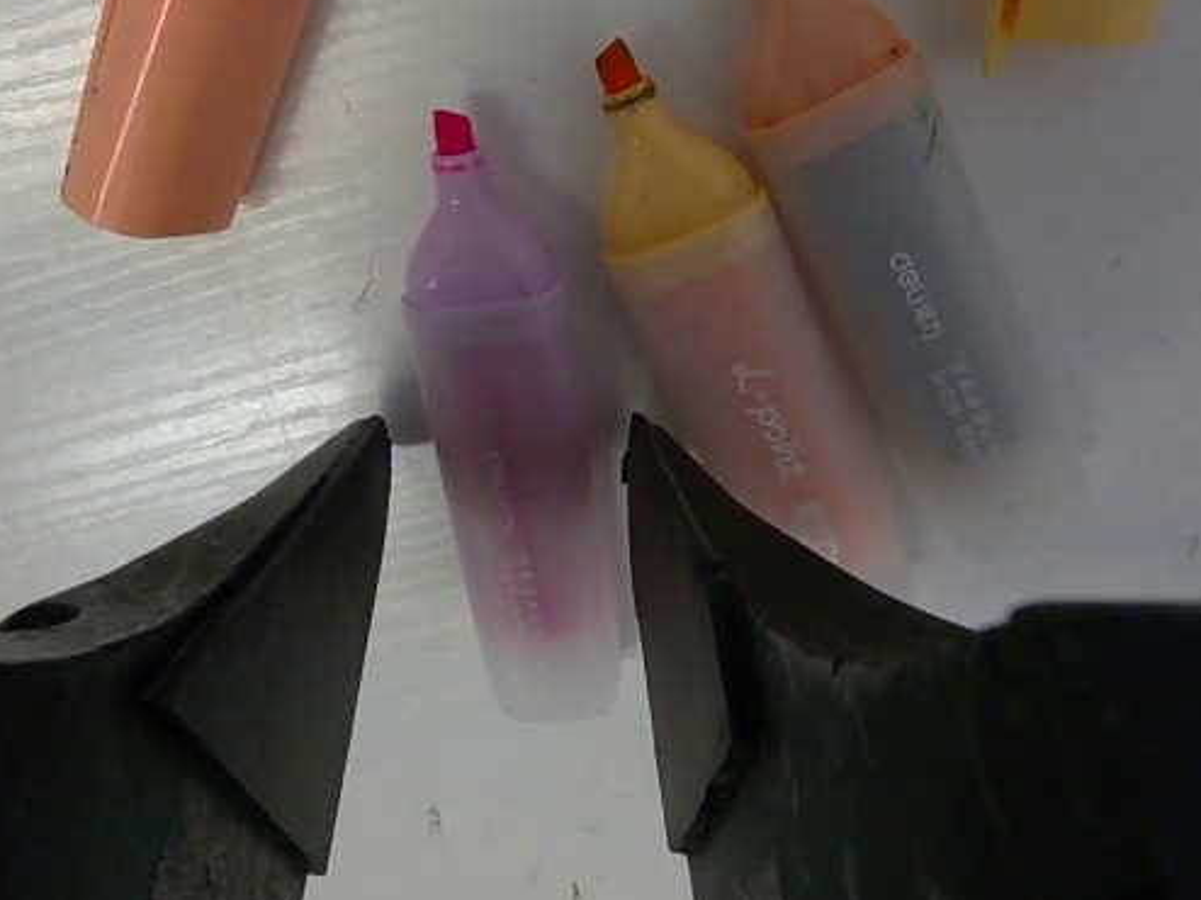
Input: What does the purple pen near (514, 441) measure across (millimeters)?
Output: 23
